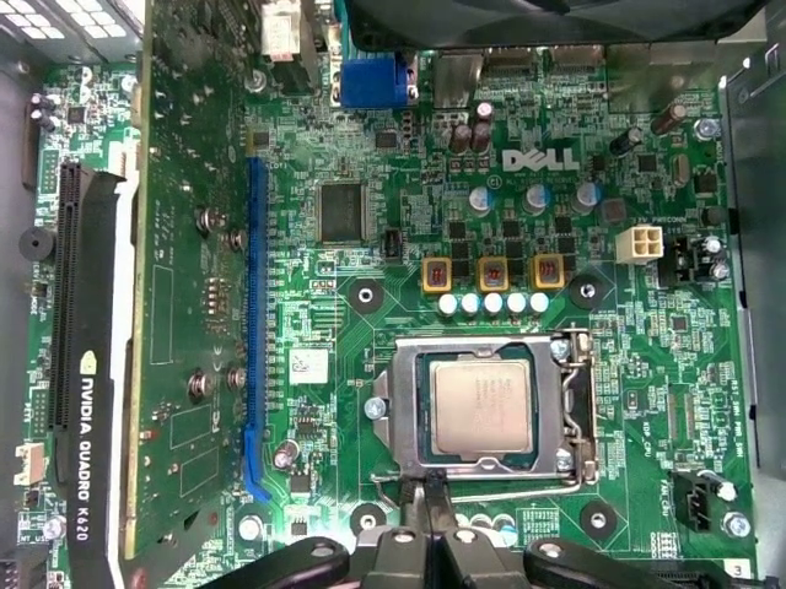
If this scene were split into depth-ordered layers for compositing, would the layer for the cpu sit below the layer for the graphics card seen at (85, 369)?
yes
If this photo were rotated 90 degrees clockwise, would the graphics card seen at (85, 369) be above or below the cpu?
above
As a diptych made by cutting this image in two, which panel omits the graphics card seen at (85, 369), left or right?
right
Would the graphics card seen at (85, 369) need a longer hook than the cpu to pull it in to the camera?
no
